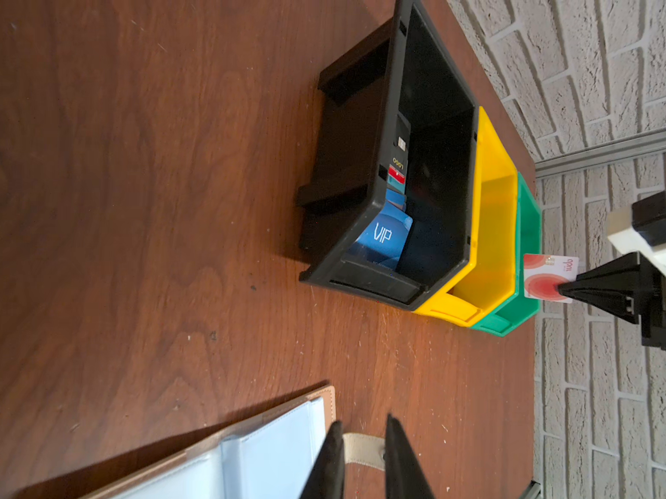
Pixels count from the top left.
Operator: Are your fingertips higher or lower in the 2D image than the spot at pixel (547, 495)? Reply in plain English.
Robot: The fingertips are higher in the 2D image.
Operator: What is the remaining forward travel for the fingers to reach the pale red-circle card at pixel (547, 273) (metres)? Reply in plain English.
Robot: Along the tool axis, the pale red-circle card at pixel (547, 273) sits beyond the tool tip by 0.278 m.
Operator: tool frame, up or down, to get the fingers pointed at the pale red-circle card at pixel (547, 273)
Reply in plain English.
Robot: For pointing at the pale red-circle card at pixel (547, 273), the required vertical shift in the end effector's frame is down.
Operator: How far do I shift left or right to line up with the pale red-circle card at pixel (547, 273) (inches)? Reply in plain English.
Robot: With respect to the gripper tips, the lateral displacement of the pale red-circle card at pixel (547, 273) is 9.8 in to the right.
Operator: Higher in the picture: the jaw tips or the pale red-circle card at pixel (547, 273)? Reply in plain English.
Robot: In the picture, the pale red-circle card at pixel (547, 273) appears higher than the jaw tips.
